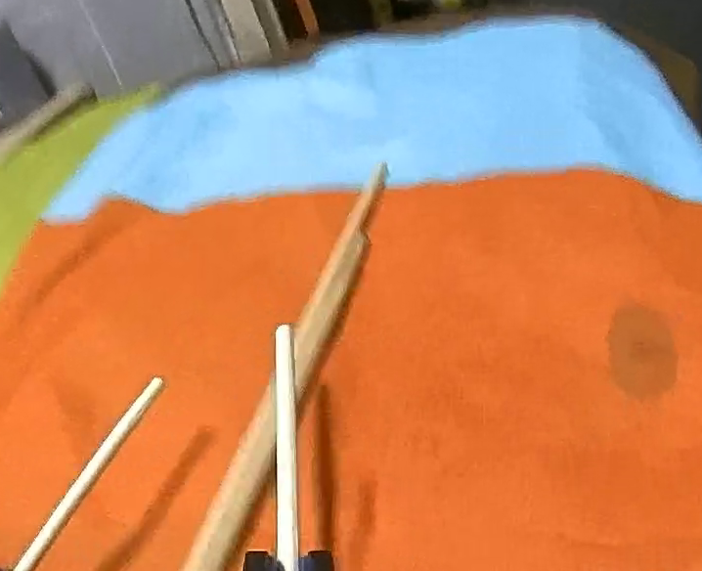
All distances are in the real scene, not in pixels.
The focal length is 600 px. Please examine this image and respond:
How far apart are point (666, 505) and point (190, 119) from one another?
330 millimetres

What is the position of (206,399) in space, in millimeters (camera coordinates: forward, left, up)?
(186, 46, -36)

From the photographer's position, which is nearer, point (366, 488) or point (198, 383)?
point (366, 488)

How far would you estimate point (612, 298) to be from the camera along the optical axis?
176 mm

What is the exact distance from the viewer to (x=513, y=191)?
0.743 feet

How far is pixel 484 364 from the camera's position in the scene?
6.71 inches

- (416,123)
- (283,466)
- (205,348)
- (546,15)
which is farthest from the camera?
(546,15)

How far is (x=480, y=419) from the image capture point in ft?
0.511

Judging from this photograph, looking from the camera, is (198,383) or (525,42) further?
(525,42)

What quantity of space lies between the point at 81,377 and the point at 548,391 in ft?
0.544

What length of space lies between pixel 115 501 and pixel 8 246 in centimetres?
22.2

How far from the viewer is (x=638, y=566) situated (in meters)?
0.112

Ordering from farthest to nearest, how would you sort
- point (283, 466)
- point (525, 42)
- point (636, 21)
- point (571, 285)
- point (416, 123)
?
point (636, 21) → point (525, 42) → point (416, 123) → point (571, 285) → point (283, 466)

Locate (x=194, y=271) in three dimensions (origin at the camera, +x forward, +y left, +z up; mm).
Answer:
(246, 65, 7)

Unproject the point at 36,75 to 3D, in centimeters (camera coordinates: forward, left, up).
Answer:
(72.4, 41.9, 31.5)

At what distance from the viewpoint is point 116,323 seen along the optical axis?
0.760 feet

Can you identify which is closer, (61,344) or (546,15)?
(61,344)

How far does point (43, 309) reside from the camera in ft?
0.836

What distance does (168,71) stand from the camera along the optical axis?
0.720 m

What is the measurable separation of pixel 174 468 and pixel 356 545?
6.4cm

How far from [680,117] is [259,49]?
554 millimetres

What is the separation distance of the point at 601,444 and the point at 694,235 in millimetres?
97

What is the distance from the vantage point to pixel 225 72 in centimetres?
43.4
